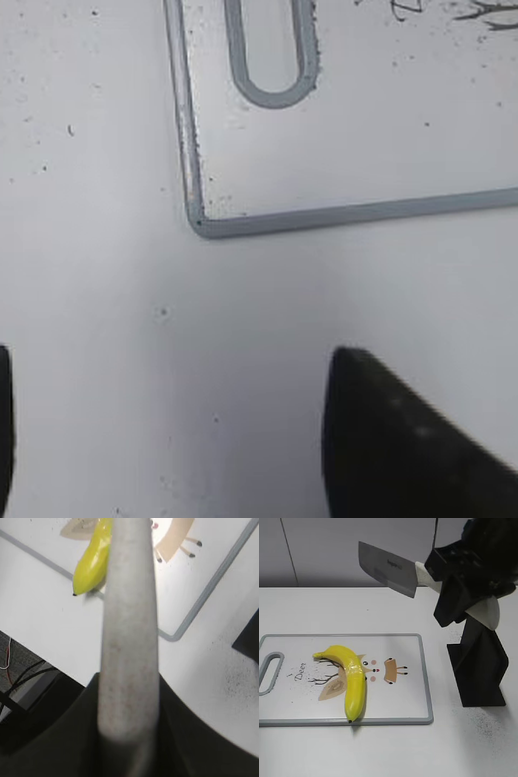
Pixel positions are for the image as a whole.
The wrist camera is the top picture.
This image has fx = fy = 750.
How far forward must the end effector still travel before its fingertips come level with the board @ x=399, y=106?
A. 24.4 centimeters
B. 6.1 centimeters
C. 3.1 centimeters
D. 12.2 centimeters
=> A.
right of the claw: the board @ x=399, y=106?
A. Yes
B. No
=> A.
